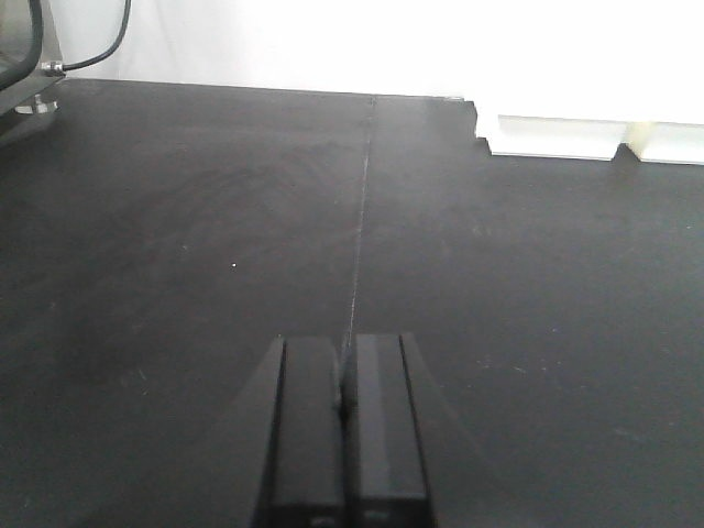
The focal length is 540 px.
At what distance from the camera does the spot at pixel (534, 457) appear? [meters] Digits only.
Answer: 0.277
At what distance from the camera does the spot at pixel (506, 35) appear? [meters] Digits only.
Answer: 0.630
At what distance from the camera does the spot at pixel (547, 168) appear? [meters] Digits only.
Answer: 0.573
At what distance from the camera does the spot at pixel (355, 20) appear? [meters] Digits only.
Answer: 0.741
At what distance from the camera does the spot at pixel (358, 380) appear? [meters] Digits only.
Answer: 0.095
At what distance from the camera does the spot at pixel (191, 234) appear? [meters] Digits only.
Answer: 0.445
